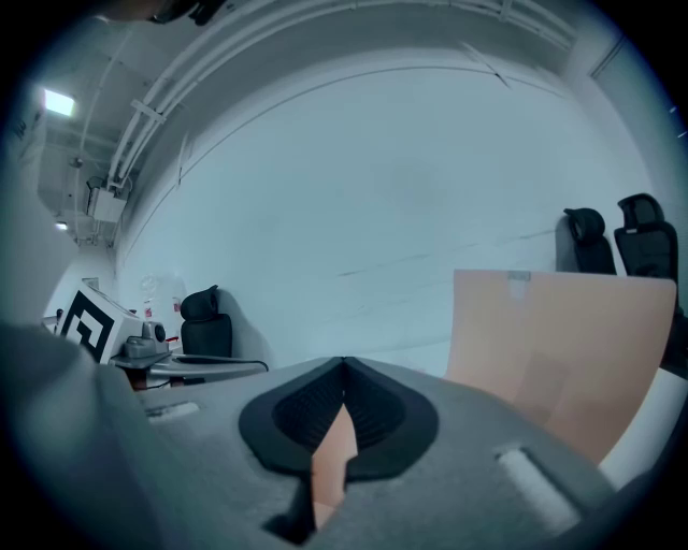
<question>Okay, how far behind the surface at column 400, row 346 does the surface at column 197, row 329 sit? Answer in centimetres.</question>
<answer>About 13.2 centimeters.</answer>
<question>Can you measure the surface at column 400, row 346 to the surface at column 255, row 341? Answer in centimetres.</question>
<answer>About 65.3 centimeters.</answer>
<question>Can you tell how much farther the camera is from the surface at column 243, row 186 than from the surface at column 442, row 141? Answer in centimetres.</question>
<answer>About 21.4 centimeters.</answer>
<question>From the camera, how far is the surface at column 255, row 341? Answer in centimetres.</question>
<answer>About 69.1 centimeters.</answer>
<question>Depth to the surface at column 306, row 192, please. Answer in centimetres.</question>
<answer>About 64.9 centimeters.</answer>
